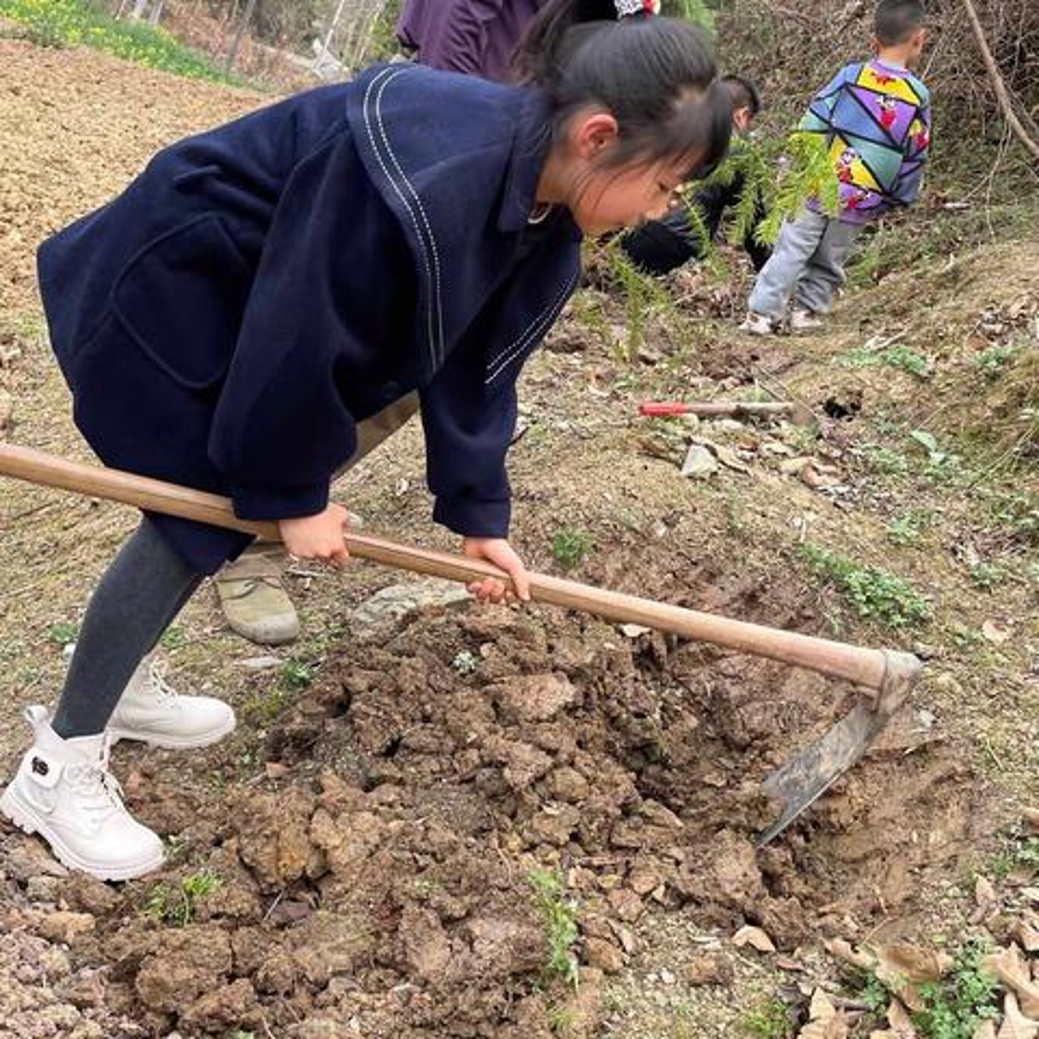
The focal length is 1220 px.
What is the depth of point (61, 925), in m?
2.172
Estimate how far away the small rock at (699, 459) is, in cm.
372.7
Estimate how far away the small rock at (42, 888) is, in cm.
227.0
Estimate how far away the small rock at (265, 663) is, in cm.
293.8
